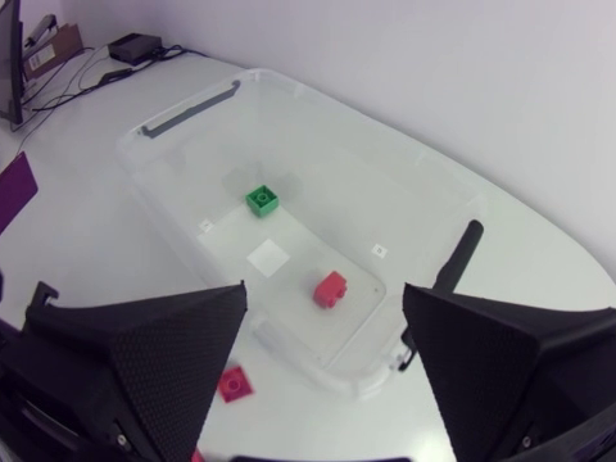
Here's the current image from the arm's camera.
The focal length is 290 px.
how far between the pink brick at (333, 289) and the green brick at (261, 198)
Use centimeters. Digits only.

15.8

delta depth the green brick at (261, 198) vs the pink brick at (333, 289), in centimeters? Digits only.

7.5

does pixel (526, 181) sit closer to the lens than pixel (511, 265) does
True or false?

false

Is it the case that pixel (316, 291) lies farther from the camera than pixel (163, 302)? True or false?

true

